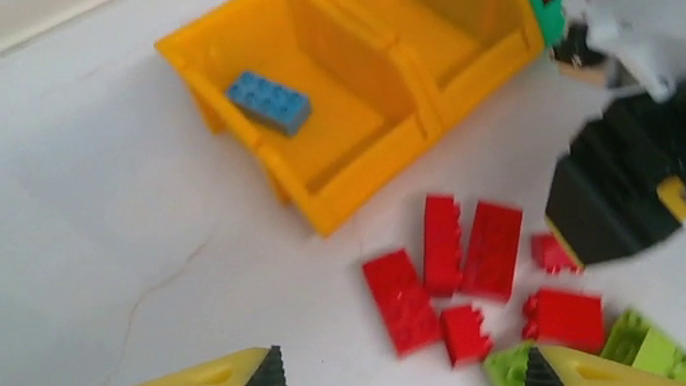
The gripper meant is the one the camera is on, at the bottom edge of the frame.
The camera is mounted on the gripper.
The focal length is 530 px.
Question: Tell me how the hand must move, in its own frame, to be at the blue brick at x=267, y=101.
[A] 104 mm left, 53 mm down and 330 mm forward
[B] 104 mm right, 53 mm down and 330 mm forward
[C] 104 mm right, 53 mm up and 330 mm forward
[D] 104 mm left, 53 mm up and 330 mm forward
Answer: A

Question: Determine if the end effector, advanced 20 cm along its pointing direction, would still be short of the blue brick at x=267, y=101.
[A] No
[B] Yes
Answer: B

